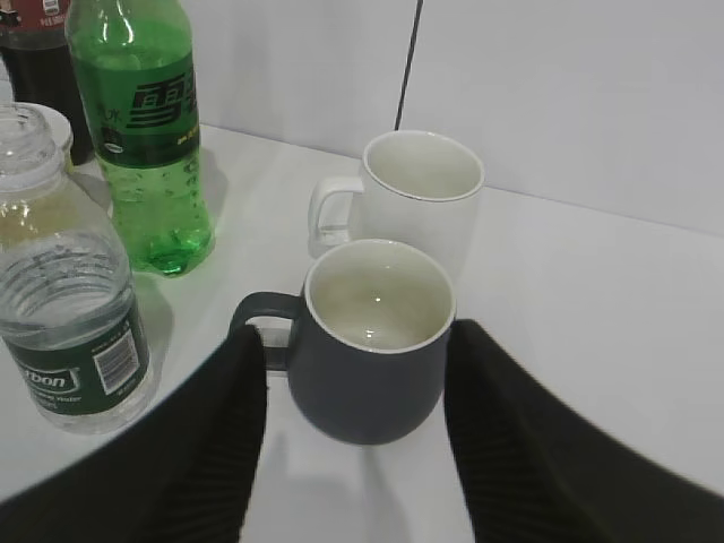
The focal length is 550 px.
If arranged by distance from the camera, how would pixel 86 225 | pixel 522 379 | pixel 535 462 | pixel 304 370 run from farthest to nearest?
1. pixel 304 370
2. pixel 86 225
3. pixel 522 379
4. pixel 535 462

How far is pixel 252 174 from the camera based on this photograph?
17.96 inches

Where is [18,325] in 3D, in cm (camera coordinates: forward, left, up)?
(21.5, 13.3, -2.9)

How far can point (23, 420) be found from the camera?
28.0 cm

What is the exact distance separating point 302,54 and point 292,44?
0.011 metres

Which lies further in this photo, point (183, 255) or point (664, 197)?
point (664, 197)

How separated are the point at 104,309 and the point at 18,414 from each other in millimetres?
103

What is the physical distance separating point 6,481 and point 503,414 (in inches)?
10.67

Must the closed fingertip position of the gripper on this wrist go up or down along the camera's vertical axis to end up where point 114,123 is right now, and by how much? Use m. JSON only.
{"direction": "up", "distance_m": 0.090}

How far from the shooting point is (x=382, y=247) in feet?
0.957

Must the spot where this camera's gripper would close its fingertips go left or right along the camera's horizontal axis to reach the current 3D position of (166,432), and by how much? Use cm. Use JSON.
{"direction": "left", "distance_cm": 2.7}

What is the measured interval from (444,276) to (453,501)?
11.1cm

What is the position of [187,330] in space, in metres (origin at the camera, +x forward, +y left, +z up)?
(0.330, 0.105, -0.047)

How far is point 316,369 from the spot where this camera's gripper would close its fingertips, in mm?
145

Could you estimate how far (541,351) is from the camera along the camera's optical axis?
1.150 feet

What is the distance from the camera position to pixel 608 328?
371mm

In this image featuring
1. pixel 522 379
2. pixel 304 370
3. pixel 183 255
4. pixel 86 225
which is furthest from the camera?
pixel 183 255

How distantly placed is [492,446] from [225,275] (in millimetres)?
302

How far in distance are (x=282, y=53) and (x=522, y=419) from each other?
1.371ft

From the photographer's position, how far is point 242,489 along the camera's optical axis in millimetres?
101

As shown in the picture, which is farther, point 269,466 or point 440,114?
point 440,114

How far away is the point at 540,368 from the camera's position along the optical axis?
341 mm

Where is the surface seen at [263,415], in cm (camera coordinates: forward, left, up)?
(11.5, 2.1, -3.4)

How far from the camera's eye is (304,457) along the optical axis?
0.927 feet

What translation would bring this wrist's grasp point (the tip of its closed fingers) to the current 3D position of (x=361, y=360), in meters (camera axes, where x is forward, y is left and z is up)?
(0.122, 0.000, -0.022)

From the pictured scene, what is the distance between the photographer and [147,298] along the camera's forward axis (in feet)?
1.127

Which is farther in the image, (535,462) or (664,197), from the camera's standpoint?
(664,197)
